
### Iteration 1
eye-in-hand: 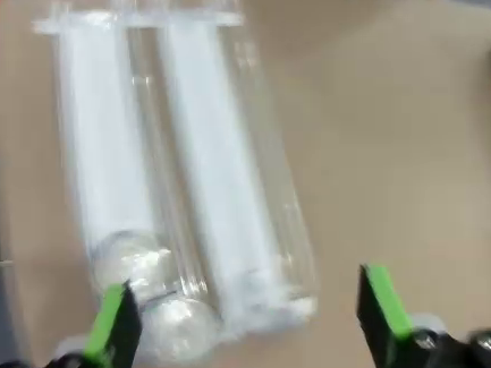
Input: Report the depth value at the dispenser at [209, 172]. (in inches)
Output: 17.1 inches
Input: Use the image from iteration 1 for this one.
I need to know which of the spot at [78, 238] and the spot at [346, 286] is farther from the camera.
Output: The spot at [346, 286]
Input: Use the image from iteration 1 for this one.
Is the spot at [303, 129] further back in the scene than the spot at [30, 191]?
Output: Yep

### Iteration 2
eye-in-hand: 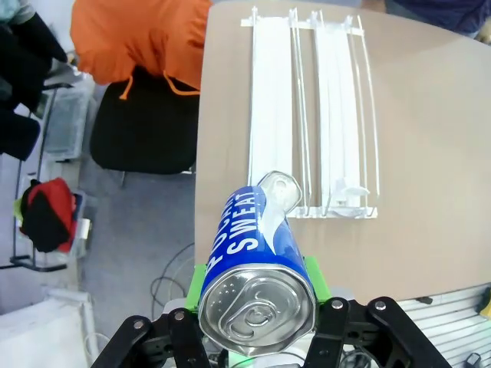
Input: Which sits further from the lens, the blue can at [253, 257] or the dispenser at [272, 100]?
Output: The dispenser
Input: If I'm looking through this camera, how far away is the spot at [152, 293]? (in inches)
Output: 53.0 inches
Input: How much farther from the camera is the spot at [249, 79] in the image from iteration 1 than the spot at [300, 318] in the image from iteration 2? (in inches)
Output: 14.8 inches
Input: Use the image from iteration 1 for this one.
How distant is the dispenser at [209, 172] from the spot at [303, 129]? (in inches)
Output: 5.3 inches
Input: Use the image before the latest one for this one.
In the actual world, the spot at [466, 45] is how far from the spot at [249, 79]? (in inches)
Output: 18.1 inches
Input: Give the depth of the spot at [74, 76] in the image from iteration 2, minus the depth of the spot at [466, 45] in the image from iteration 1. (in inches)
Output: 28.1 inches
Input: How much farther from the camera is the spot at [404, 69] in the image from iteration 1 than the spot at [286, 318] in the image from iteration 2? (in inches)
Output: 18.4 inches
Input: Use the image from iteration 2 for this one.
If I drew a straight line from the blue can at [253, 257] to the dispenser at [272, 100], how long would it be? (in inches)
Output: 15.5 inches
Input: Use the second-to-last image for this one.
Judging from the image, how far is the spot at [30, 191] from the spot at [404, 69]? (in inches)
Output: 21.1 inches
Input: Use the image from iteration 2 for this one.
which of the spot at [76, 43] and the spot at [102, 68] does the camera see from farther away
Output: The spot at [102, 68]
